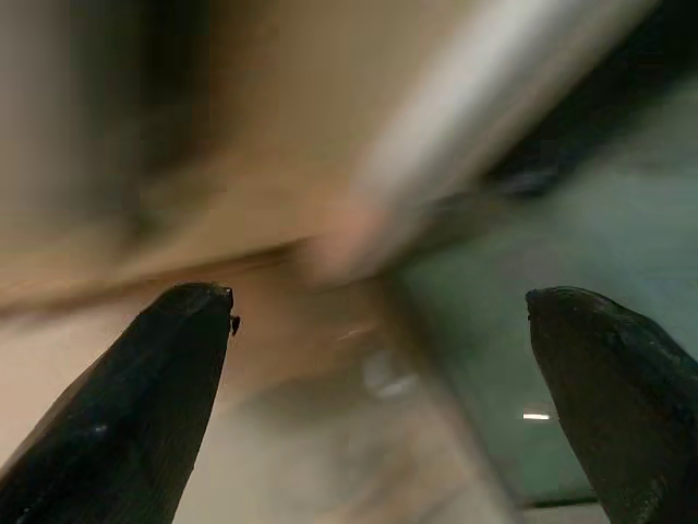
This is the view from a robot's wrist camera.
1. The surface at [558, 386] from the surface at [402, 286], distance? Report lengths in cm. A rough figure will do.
approx. 83 centimeters
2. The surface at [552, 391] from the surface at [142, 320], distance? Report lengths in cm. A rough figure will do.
approx. 8 centimeters
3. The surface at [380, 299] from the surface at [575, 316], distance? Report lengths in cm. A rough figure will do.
approx. 83 centimeters
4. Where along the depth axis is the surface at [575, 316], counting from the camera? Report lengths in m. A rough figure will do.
approx. 0.08 meters
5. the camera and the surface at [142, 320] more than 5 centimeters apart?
yep
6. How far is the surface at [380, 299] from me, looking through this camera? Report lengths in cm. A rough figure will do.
approx. 90 centimeters
